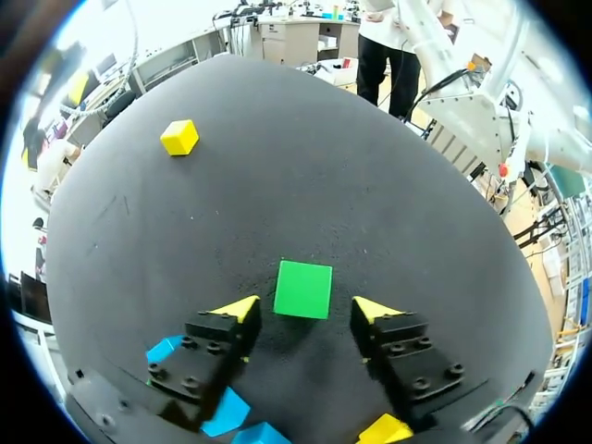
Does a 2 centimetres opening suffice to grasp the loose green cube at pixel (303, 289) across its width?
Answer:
No.
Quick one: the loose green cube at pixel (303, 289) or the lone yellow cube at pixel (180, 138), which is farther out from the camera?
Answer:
The lone yellow cube.
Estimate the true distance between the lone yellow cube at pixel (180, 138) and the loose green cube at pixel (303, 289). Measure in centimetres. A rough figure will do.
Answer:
19 centimetres.
